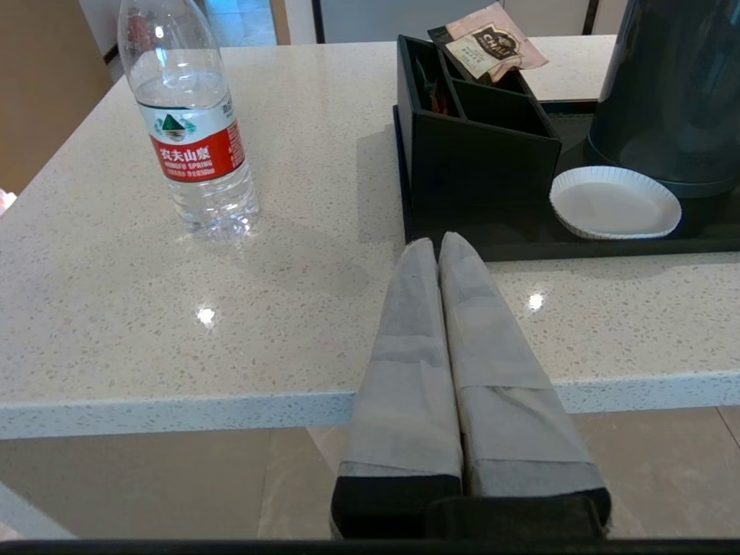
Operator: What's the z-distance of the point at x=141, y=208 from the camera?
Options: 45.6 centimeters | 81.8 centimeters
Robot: 45.6 centimeters
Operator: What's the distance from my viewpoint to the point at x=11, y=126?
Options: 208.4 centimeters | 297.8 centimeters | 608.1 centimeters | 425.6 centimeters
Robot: 208.4 centimeters
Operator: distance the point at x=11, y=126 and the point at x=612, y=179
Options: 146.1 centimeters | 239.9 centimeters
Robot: 239.9 centimeters
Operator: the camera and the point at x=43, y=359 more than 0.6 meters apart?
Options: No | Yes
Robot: No
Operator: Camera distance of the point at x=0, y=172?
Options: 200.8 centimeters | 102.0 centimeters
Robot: 200.8 centimeters
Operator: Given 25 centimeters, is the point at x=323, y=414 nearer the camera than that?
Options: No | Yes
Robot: No
